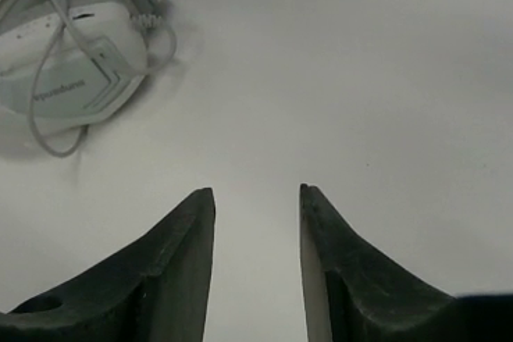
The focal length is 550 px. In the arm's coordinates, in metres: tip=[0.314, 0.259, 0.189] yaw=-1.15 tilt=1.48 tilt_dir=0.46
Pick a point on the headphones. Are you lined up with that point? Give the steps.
Headphones: at (42, 79)
Where the gripper would land if lowered vertically: (398, 337)
Offset right in the picture ≈ -0.197 m
Offset up in the picture ≈ 0.167 m
Picture right, in the arm's axes = (cos(yaw), sin(yaw)) = (cos(-1.15), sin(-1.15)) = (0.408, -0.913)
Picture up, in the arm's axes = (-sin(yaw), cos(yaw)) = (0.913, 0.408)
Move = offset right · picture right + offset up · picture up = -0.197 · (0.408, -0.913) + 0.167 · (0.913, 0.408) = (0.072, 0.248) m
Target = tip + move = (0.314, 0.259) + (0.072, 0.248) = (0.386, 0.507) m
Distance to move = √(0.072² + 0.248²) = 0.258 m
Lined up (within 0.02 m)? 0.258 ≥ 0.02, so no
